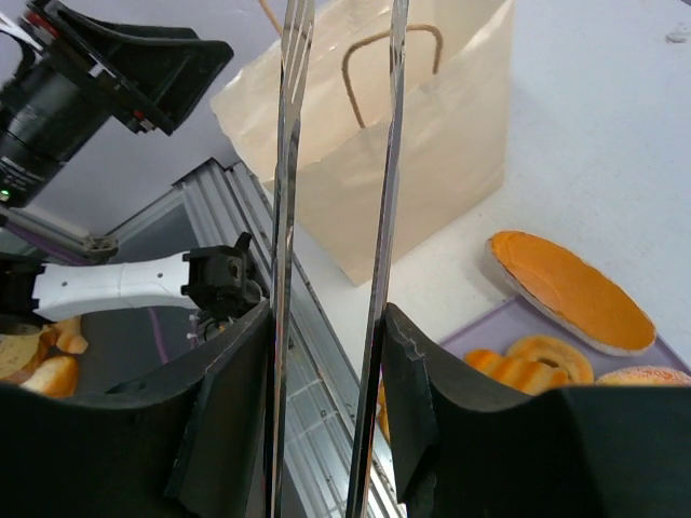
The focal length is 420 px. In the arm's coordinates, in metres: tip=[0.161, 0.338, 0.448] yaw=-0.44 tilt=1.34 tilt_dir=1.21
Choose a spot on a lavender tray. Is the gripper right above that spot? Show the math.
Lavender tray: pixel (514, 321)
Spot straight below the gripper: (447, 420)
Gap right in the picture ≈ 0.094 m
Gap up in the picture ≈ 0.116 m
Picture right, in the arm's axes = (cos(yaw), sin(yaw)) = (cos(-0.44), sin(-0.44)) = (0.905, -0.426)
Picture up, in the arm's axes = (-sin(yaw), cos(yaw)) = (0.426, 0.905)
Move = gap right × picture right + gap up × picture up = 0.094 × (0.905, -0.426) + 0.116 × (0.426, 0.905) = (0.134, 0.065) m
Target = tip + move = (0.161, 0.338) + (0.134, 0.065) = (0.295, 0.403) m
Length of the move = √(0.134² + 0.065²) = 0.149 m
Lined up (within 0.02 m)? 0.149 ≥ 0.02, so no
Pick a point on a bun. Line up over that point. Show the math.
Bun: pixel (538, 348)
Spot straight below the gripper: (447, 420)
Gap right in the picture ≈ 0.113 m
Gap up in the picture ≈ 0.073 m
Picture right, in the arm's axes = (cos(yaw), sin(yaw)) = (cos(-0.44), sin(-0.44)) = (0.905, -0.426)
Picture up, in the arm's axes = (-sin(yaw), cos(yaw)) = (0.426, 0.905)
Move = gap right × picture right + gap up × picture up = 0.113 × (0.905, -0.426) + 0.073 × (0.426, 0.905) = (0.133, 0.018) m
Target = tip + move = (0.161, 0.338) + (0.133, 0.018) = (0.294, 0.356) m
Length of the move = √(0.133² + 0.018²) = 0.134 m
Lined up to begin with (within 0.02 m)? 0.134 ≥ 0.02, so no
